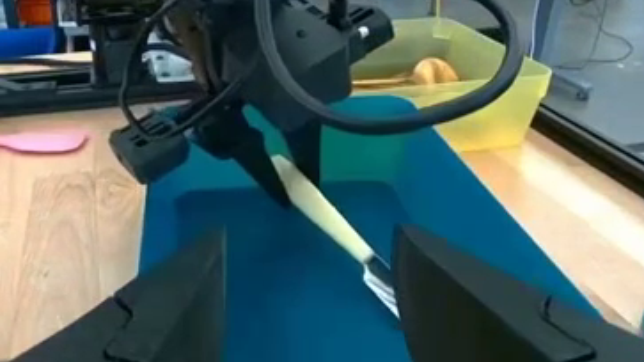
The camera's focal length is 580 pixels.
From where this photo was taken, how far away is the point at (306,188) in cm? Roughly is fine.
37
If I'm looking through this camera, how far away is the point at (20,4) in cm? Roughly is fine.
219
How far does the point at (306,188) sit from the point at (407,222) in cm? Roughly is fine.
8
